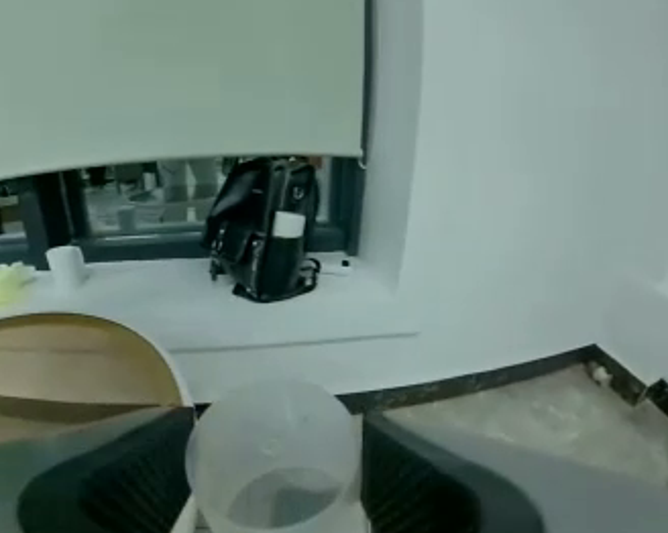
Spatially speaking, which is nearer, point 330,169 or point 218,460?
point 218,460

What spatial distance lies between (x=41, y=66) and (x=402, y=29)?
789 millimetres

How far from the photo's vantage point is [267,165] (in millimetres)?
637

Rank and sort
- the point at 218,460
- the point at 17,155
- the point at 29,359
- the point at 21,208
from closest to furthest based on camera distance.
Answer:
the point at 218,460 < the point at 29,359 < the point at 17,155 < the point at 21,208

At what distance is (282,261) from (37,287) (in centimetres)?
65.4

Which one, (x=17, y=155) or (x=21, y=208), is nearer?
(x=17, y=155)

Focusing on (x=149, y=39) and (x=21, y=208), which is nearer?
(x=149, y=39)

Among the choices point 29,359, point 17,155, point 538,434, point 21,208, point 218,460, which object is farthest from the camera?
point 538,434

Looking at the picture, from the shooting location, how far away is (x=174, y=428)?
75 mm

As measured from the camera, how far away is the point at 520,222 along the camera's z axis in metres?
0.684

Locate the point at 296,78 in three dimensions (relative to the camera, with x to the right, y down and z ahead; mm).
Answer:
(-72, -417, 617)

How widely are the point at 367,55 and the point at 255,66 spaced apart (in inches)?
10.21

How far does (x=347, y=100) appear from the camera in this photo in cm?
66.6

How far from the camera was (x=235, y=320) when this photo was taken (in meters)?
0.605

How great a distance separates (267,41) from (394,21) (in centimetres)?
26.8

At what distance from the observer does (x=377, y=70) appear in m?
0.638

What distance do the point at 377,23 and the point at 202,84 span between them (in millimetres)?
414

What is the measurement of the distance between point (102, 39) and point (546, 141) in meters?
0.999

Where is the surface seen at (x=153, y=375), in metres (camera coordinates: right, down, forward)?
(-0.233, 0.146, 0.349)

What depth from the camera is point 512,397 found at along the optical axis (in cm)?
92.5

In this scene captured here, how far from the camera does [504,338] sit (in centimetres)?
84.7

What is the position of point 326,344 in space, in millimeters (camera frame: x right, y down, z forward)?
(-14, 179, 696)

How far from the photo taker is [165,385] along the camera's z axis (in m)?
0.329
